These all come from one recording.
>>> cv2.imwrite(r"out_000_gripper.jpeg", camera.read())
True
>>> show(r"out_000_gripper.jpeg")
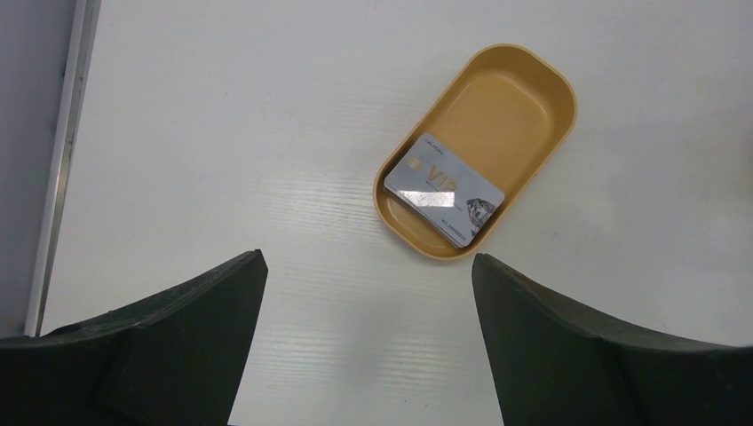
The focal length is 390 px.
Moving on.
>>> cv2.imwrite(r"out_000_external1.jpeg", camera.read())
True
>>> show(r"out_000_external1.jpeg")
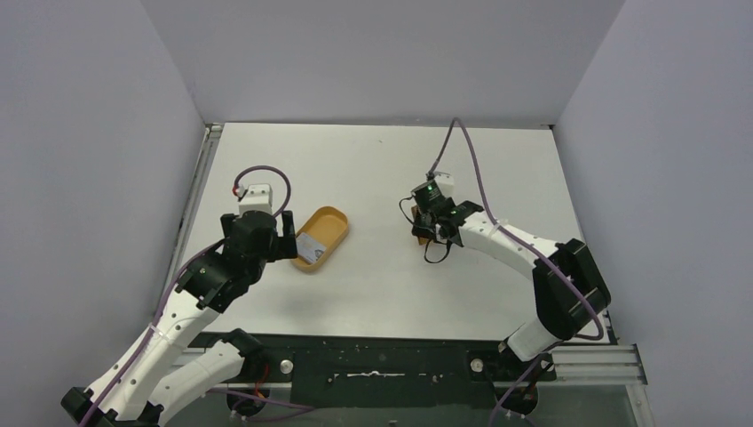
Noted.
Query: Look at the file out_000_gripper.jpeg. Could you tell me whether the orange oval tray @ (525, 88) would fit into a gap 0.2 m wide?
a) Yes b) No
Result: a
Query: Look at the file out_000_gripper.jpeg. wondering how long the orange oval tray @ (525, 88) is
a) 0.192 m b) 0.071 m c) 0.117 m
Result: a
